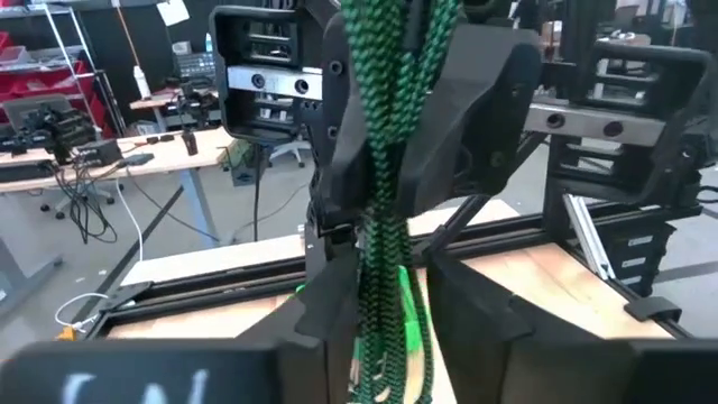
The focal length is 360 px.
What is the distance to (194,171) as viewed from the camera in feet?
6.255

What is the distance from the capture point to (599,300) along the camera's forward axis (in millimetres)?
487

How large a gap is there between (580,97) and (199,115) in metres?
2.284

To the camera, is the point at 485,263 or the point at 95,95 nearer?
the point at 485,263

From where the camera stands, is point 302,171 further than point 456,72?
Yes

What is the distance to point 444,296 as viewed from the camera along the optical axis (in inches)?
3.52

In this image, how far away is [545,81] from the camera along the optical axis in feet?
0.457

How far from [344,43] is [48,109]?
2.311 meters

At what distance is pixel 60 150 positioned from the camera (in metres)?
1.677

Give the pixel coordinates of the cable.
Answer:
(381, 164)

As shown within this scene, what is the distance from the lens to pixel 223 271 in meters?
0.615

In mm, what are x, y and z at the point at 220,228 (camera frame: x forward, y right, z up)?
(2622, -1024, -166)

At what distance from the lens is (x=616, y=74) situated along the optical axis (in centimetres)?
13.6

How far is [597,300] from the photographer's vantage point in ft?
1.599

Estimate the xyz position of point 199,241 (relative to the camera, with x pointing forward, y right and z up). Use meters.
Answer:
(2.489, -1.120, -0.251)

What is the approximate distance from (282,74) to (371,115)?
9.2 centimetres

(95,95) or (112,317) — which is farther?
(95,95)

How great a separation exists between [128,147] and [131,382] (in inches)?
87.76
